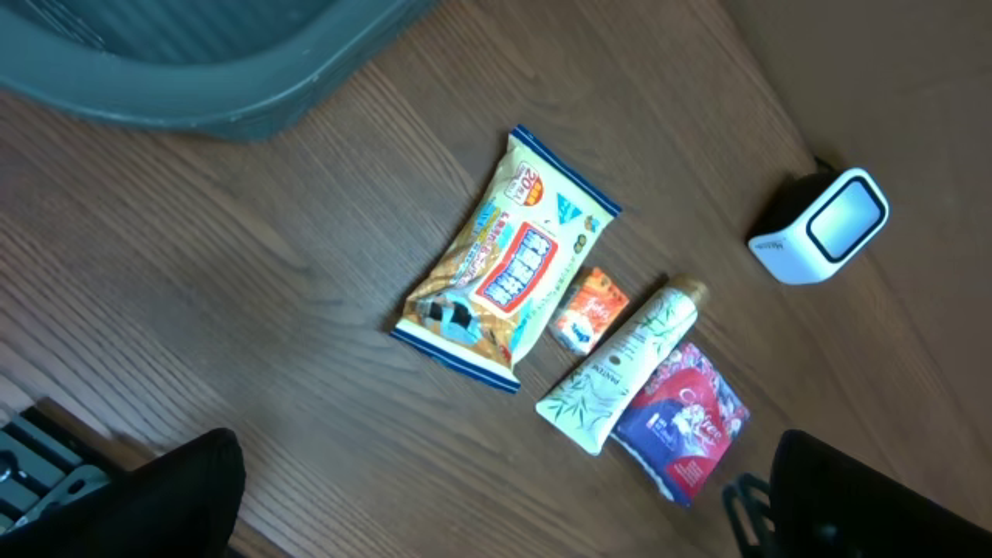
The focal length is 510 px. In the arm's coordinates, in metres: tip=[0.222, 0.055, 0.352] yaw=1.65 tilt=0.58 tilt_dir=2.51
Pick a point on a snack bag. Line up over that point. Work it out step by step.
Snack bag: pixel (504, 254)
Spot straight below the gripper: (327, 307)
Gap right in the picture: about 0.145 m
Gap up in the picture: about 0.048 m
Picture right, in the arm's axes = (cos(yaw), sin(yaw)) = (cos(1.65), sin(1.65)) = (-0.079, 0.997)
Picture up, in the arm's axes = (-sin(yaw), cos(yaw)) = (-0.997, -0.079)
Move = gap right * picture right + gap up * picture up = 0.145 * (-0.079, 0.997) + 0.048 * (-0.997, -0.079) = (-0.059, 0.141) m
Goal = tip + move = (0.222, 0.055) + (-0.059, 0.141) = (0.163, 0.196) m
Length of the move = sqrt((-0.059)^2 + 0.141^2) = 0.153 m
Already lined up (within 0.02 m)? 0.153 >= 0.02, so no
